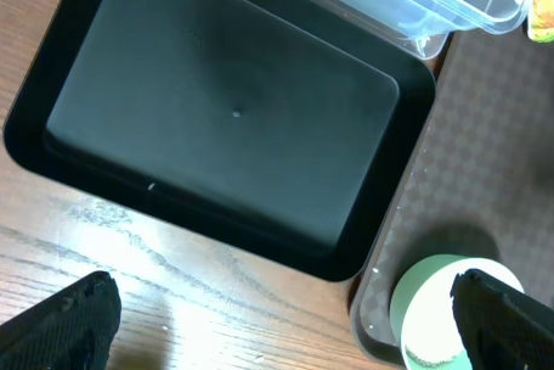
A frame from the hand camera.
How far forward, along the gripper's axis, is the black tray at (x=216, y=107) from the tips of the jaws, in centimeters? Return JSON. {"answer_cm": 22.8}
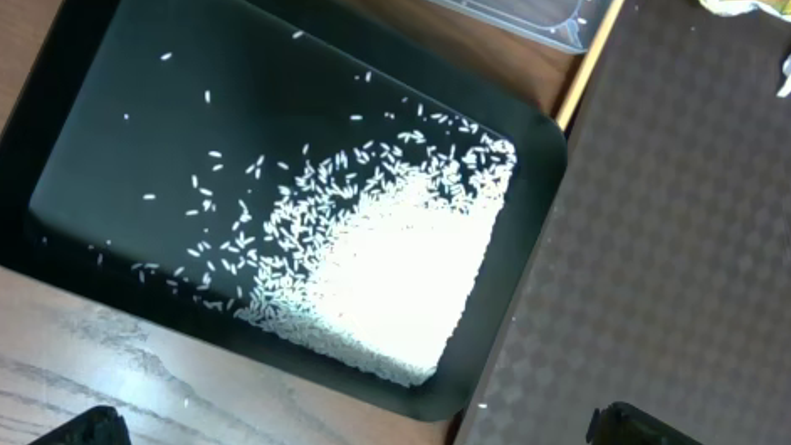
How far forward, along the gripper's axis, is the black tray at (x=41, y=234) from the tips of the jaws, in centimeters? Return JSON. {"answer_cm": 19.3}
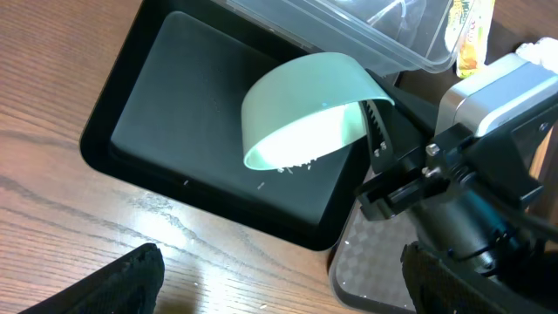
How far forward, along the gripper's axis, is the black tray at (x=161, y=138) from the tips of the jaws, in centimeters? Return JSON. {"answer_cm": 20.8}
